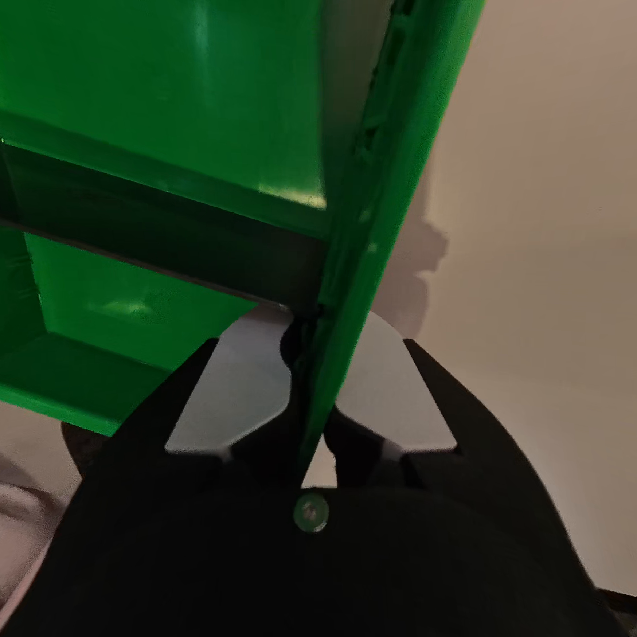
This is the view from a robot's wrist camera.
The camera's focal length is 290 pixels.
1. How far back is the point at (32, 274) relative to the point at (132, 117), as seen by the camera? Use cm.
5
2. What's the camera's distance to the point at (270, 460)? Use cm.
8
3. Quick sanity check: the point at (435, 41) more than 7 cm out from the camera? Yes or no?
No
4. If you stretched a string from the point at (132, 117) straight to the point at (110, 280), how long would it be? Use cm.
9
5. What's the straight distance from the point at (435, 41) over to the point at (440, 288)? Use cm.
13
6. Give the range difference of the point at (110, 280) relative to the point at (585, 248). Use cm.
4
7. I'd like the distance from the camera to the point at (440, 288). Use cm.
16
